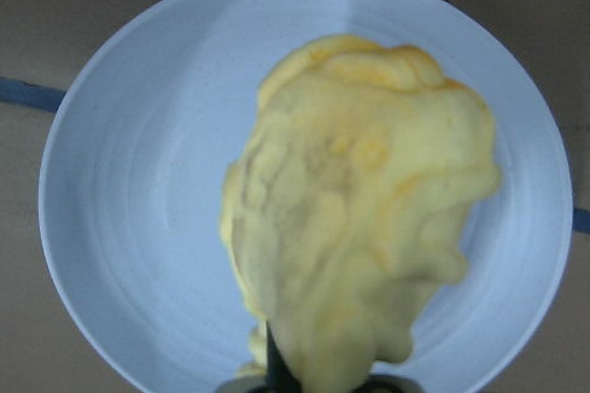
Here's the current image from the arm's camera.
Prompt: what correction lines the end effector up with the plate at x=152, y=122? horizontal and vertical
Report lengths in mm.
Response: 58 mm left, 61 mm up

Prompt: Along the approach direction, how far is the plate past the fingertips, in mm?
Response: about 73 mm

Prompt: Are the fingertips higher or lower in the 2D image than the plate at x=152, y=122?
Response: lower

